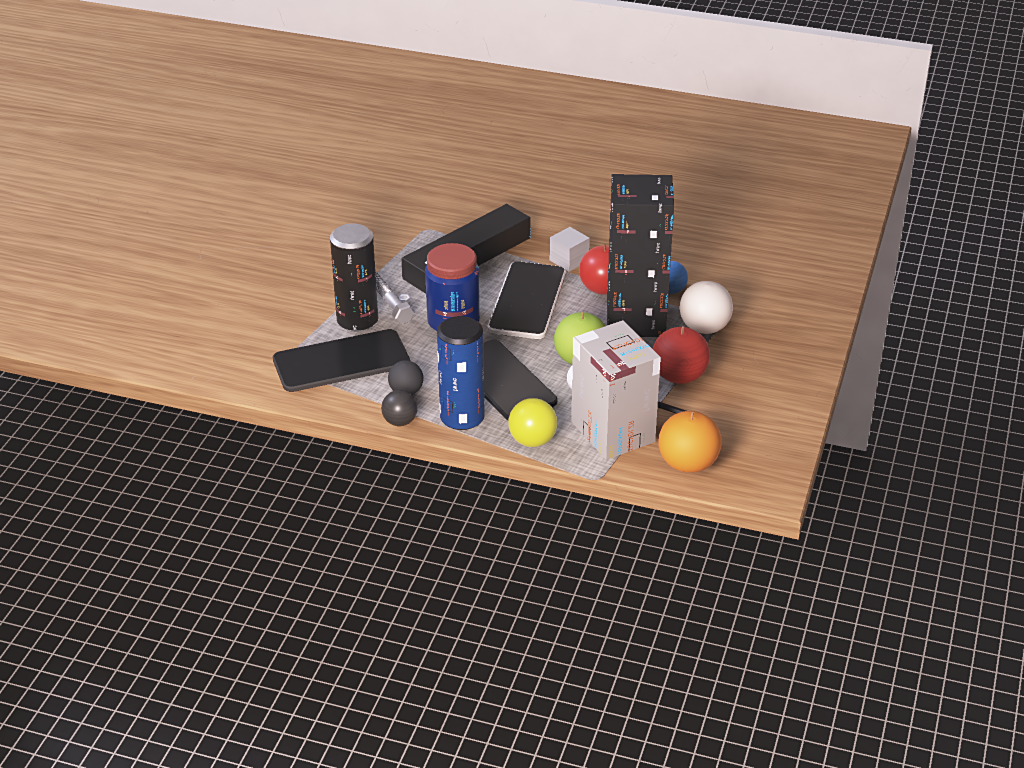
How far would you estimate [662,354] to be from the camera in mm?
2100

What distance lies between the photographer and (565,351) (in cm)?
213.0

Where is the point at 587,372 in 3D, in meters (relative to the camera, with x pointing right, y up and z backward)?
(0.086, 0.013, -1.994)

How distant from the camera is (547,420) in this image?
2.01 metres

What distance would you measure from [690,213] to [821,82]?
0.35 m

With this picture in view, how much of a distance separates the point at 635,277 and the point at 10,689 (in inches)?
45.54

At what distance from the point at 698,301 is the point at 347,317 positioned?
1.441 ft

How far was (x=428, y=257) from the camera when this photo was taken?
7.113 feet

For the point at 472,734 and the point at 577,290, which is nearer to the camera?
the point at 577,290

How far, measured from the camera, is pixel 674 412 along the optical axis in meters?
2.09

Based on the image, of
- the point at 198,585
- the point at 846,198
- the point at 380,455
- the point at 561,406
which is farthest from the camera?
the point at 380,455

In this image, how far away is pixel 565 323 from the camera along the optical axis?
2.13 m

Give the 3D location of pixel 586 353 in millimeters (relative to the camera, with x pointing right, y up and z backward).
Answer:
(84, 34, -1981)

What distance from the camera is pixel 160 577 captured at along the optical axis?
2.78 m

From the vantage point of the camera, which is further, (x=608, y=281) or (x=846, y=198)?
(x=846, y=198)

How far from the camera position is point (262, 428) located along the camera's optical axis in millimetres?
3064

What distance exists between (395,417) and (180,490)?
0.99 m
